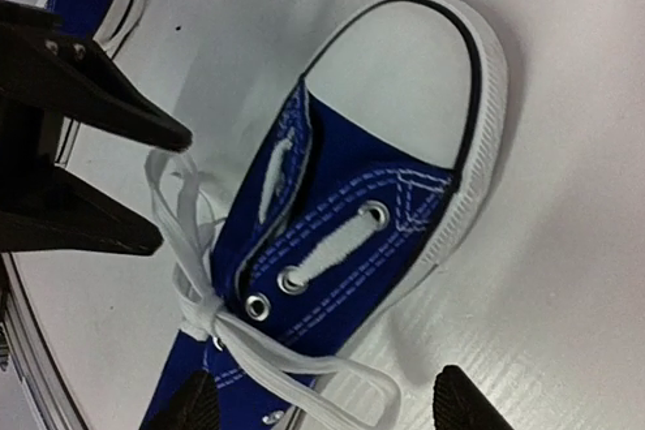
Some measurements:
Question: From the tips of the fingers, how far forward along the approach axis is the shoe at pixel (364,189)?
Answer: about 5.6 cm

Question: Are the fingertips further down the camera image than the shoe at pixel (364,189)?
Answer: yes

